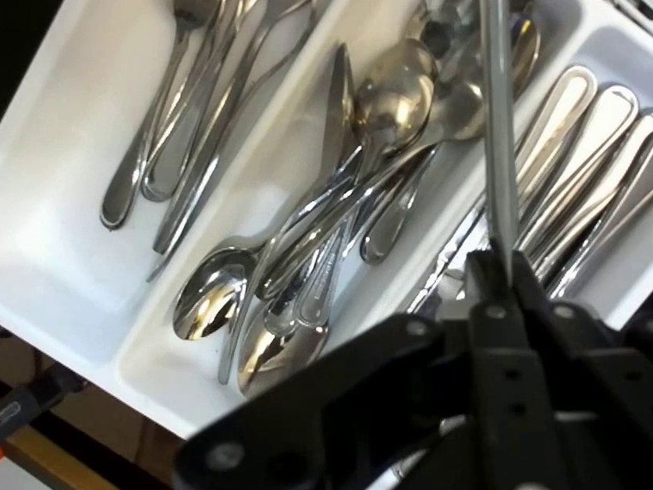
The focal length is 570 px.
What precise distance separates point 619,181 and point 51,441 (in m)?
0.370

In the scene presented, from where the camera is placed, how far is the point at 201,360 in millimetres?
336

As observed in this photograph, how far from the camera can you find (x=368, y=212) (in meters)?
0.297

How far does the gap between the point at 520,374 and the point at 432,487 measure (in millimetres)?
25

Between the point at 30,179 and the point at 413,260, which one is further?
the point at 30,179

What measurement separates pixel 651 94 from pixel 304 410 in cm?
24.9

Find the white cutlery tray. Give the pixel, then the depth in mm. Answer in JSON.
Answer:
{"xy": [51, 246], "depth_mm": 334}

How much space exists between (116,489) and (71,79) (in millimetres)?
251

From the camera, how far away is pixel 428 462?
85mm

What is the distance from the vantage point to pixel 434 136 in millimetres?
275

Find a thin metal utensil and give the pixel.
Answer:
[497,113]

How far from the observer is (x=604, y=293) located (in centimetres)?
26.6

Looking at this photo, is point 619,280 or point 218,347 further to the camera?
point 218,347

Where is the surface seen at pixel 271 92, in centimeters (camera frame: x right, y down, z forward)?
(-2.7, -7.7, 29.3)

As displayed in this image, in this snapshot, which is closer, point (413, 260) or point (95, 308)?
point (413, 260)

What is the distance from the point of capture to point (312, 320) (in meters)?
0.314

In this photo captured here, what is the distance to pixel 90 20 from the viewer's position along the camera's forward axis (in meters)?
0.275

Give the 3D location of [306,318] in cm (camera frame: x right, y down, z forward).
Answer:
(-1.0, 4.0, 31.4)

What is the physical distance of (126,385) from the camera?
303 mm
